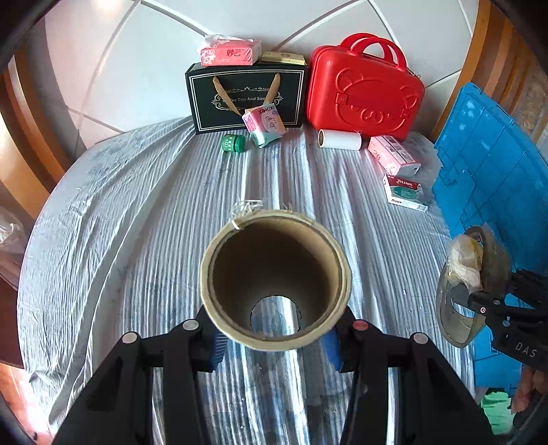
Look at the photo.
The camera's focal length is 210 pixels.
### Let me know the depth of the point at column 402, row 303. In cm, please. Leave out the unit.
28.9

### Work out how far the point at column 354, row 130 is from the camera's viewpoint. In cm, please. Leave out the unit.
46.0

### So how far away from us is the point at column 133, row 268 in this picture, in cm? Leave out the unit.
29.9

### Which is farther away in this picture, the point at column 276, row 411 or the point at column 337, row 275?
point at column 276, row 411

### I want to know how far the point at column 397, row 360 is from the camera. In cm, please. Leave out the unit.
6.1

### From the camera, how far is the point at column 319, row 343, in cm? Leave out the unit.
26.0

